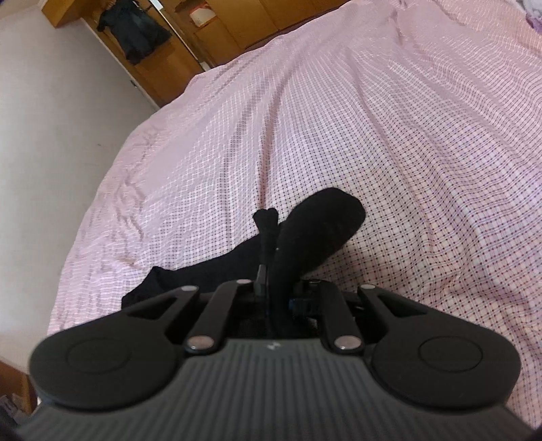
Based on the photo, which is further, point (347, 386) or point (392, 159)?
point (392, 159)

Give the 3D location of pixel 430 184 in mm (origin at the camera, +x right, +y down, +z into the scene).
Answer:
(177, -36, 248)

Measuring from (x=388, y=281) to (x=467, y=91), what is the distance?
0.339 m

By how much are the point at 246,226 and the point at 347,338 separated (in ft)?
0.971

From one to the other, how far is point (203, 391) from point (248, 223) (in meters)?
0.307

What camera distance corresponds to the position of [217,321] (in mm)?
68

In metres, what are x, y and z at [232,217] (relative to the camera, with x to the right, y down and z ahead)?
(-0.069, 0.003, 0.390)

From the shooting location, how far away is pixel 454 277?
0.614 feet

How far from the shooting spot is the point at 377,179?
288 millimetres

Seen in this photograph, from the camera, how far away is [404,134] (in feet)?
0.993

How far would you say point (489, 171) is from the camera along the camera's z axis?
0.692 ft

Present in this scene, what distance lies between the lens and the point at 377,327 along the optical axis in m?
0.068

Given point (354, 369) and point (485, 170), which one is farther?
point (485, 170)

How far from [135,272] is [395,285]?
0.448m

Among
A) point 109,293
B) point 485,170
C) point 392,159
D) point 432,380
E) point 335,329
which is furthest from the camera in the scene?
point 109,293

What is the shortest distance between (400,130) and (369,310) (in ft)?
1.031

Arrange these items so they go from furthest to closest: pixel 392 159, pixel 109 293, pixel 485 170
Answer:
pixel 109 293, pixel 392 159, pixel 485 170

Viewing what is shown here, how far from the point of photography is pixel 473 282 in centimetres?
17.2

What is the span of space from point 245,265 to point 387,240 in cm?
17.4

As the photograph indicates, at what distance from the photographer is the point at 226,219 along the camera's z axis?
389 mm

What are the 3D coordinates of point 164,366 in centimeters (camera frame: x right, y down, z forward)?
(-2.6, 3.5, 4.6)

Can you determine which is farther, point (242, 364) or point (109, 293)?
point (109, 293)

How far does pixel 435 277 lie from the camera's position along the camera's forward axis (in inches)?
7.65
